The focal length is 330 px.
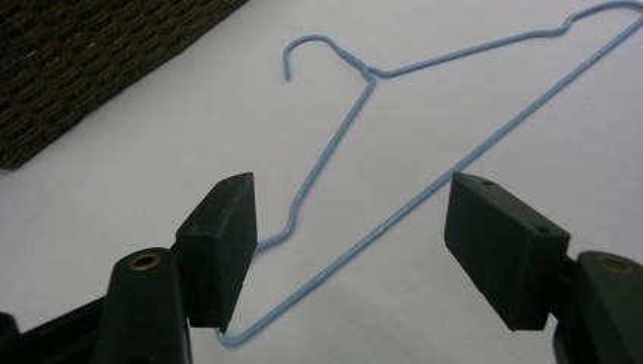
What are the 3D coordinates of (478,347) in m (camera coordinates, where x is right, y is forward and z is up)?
(0.077, 0.159, -0.081)

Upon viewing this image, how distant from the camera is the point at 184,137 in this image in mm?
273

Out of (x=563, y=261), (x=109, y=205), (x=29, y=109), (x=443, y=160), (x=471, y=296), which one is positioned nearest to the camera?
(x=563, y=261)

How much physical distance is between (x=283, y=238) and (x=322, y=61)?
172 millimetres

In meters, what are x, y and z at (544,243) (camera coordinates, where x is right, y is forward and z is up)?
(0.047, 0.069, -0.013)

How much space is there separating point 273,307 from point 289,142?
0.396 feet

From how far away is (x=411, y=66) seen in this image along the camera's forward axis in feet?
0.890

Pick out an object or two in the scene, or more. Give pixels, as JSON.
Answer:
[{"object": "blue hanger", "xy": [429, 192]}]

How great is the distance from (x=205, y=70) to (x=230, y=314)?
0.294 metres

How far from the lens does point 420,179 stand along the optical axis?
8.49 inches

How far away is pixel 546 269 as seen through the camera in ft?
0.229

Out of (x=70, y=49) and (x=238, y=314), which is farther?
(x=70, y=49)

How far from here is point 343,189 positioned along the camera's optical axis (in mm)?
221

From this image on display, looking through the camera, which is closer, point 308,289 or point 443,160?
point 308,289

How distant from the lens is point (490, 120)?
0.232 meters

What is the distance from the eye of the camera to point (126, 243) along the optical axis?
22.6cm

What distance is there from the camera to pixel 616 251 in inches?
6.79

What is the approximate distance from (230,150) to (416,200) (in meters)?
0.144
